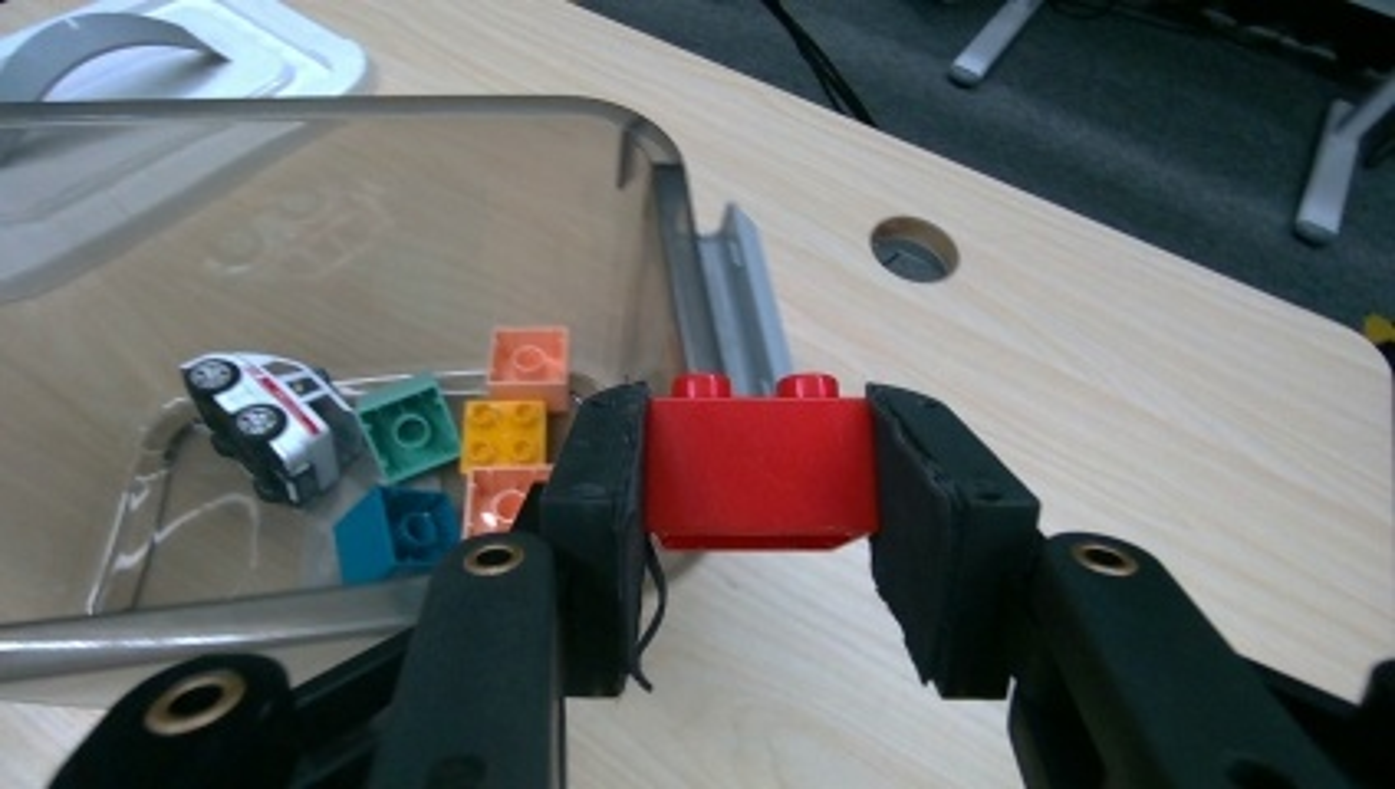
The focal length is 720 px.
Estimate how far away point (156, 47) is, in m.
0.41
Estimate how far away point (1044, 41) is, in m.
1.69
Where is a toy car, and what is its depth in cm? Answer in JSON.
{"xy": [274, 409], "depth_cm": 25.2}
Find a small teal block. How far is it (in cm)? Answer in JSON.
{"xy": [403, 415], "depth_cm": 27.7}
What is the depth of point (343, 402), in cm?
27.1
